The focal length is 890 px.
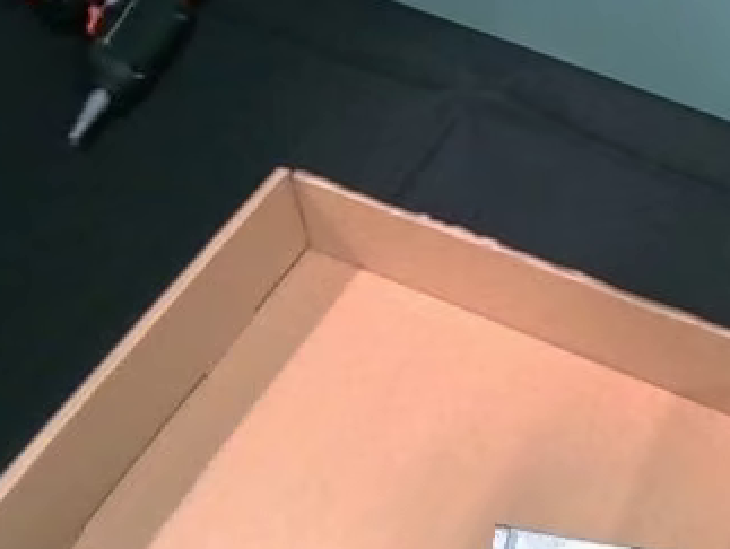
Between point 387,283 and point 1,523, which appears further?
point 387,283

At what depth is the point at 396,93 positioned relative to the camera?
0.401 m

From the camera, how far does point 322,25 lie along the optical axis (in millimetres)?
437

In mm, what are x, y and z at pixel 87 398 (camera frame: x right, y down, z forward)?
(-79, 36, 270)

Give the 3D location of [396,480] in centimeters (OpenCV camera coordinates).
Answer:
(1.0, 6.5, 28.2)

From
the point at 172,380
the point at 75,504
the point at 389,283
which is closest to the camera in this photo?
the point at 75,504

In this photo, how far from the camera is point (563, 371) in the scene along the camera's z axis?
0.300 m

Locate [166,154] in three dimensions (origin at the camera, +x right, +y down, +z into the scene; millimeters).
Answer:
(-82, -51, 392)

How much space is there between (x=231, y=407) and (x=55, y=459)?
0.059 meters

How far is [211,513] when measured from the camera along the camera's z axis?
0.929ft

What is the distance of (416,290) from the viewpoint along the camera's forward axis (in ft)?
1.077

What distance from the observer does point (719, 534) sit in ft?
0.844

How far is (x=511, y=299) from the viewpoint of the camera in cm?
30.1

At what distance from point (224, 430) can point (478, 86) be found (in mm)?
193

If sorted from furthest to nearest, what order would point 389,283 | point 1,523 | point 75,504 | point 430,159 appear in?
point 430,159
point 389,283
point 75,504
point 1,523

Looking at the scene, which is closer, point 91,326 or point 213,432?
point 213,432

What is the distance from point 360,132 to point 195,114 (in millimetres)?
75

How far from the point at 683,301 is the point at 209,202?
19.2 centimetres

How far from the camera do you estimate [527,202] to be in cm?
35.3

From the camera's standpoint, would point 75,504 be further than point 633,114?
No

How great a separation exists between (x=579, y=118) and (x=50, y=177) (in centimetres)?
22.4

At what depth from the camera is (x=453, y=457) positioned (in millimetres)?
284

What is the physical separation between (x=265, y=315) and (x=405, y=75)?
5.60 inches
